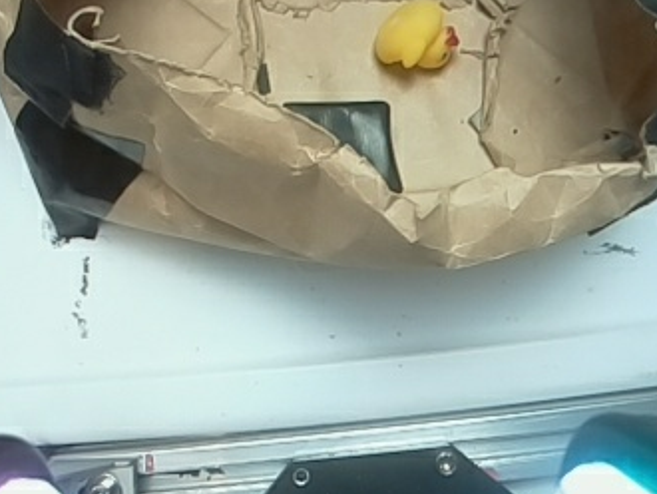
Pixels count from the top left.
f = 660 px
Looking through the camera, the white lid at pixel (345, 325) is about 28.4 centimetres away.
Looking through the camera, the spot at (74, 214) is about 28.6 centimetres away.
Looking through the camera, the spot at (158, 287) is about 28.4 centimetres away.
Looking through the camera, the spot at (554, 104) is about 29.5 centimetres away.
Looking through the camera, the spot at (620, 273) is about 28.8 centimetres away.
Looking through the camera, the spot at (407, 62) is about 28.0 centimetres away.
